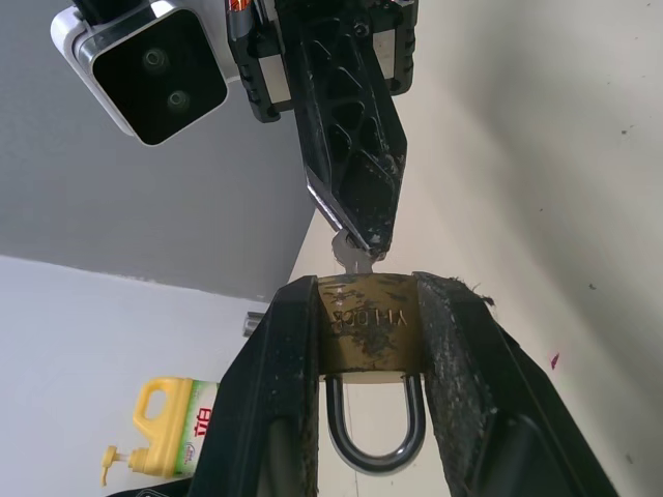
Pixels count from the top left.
brass padlock (x, y)	x=368, y=334
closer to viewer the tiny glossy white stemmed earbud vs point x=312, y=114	Not in this picture.
